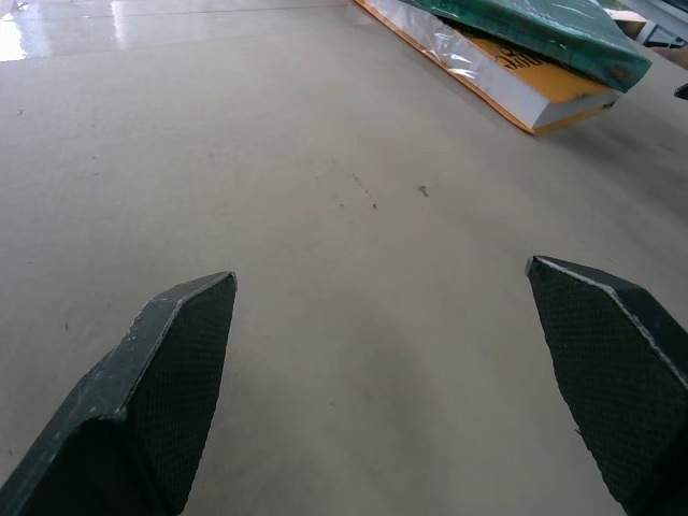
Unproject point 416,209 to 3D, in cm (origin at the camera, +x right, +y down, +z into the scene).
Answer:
(3.6, -2.5, 21.1)

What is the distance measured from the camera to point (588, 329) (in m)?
0.08

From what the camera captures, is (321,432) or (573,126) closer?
(321,432)

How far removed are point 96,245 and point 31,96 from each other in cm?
9.8

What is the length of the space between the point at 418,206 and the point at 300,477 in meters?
0.14

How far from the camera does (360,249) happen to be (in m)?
0.18

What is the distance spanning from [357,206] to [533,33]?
0.804 feet

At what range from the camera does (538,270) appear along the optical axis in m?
0.10

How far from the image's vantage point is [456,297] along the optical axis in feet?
0.58

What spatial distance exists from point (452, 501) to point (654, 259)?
206mm

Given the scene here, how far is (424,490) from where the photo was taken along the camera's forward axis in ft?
0.40

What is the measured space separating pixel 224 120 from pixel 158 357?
176 millimetres

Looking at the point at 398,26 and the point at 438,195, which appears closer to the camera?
the point at 438,195

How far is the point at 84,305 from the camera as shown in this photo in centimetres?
13.2

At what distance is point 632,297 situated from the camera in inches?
2.78

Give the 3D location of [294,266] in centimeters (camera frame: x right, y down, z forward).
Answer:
(-1.9, 0.2, 16.5)

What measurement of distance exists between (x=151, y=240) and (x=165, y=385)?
0.10 m

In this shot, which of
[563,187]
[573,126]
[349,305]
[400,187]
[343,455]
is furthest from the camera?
[573,126]

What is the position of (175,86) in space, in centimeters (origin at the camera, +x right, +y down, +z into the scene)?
(-8.9, -9.2, 22.3)

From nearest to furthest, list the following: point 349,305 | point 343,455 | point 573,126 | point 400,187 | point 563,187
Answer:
point 343,455
point 349,305
point 400,187
point 563,187
point 573,126

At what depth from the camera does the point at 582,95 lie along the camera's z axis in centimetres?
32.1

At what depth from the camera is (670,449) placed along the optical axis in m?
0.06

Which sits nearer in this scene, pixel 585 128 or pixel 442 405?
pixel 442 405
